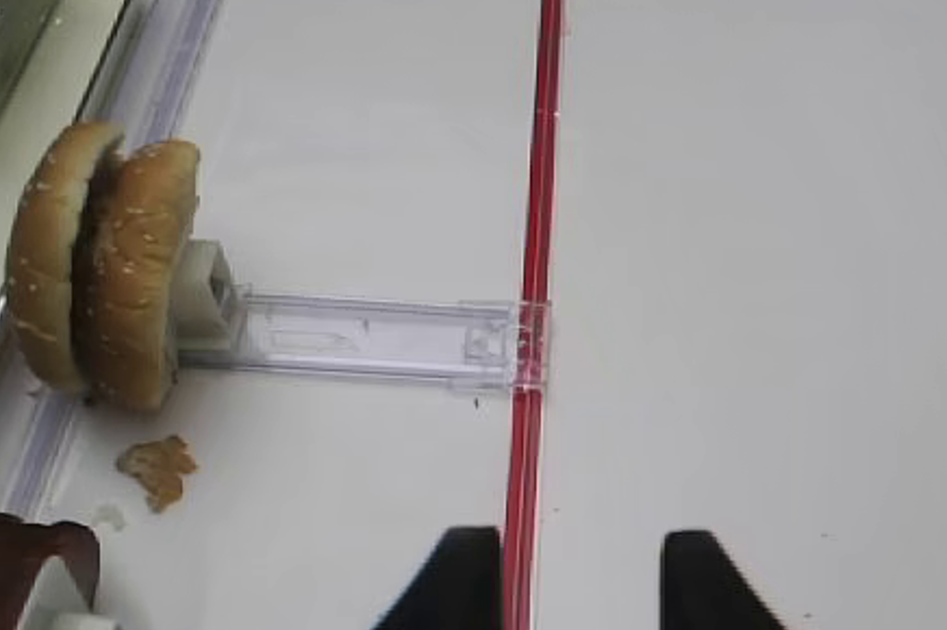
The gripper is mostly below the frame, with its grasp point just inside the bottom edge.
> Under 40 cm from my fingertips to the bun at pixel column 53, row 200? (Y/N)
Y
